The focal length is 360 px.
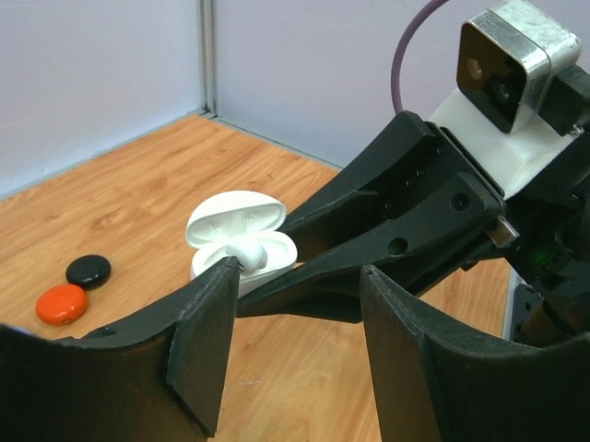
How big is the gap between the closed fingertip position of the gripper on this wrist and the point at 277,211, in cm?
3.2

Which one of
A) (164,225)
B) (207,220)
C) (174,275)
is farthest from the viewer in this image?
(164,225)

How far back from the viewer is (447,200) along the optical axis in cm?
15.7

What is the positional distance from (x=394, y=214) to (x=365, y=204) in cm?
1.7

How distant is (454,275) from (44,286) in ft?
1.779

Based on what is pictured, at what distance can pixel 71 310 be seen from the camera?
389 millimetres

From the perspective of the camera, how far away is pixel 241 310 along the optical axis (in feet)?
0.547

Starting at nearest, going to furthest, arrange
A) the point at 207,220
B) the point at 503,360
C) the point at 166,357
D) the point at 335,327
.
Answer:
the point at 503,360, the point at 166,357, the point at 207,220, the point at 335,327

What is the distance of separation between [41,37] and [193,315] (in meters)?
0.631

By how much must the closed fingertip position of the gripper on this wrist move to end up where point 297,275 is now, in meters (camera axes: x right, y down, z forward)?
(-0.001, 0.005, 0.017)

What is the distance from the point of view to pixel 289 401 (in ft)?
1.189

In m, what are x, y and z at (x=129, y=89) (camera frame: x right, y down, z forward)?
(-0.329, -0.259, 0.686)

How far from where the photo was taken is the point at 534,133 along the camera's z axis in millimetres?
158

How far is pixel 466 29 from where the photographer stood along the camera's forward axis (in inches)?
5.95

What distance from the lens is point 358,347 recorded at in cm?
41.9

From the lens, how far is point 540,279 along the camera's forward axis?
0.835 ft

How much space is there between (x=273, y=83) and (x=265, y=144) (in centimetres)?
14.6

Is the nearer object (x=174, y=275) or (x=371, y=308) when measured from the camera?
(x=371, y=308)

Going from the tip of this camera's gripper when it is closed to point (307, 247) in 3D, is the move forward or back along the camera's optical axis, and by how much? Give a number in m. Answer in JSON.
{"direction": "forward", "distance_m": 0.052}

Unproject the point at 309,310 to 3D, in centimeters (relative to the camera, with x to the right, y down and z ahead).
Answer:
(0.5, 4.6, 19.0)

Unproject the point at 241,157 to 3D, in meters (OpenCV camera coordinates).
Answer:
(-0.115, -0.130, 0.708)

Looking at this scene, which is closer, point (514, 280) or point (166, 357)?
point (166, 357)

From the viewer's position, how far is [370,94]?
70.2 cm

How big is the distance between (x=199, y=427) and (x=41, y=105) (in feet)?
2.117

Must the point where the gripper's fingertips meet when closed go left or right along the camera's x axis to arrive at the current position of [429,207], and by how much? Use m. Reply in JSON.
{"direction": "right", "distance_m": 0.058}

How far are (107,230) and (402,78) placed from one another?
56.0cm

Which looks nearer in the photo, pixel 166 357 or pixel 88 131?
pixel 166 357
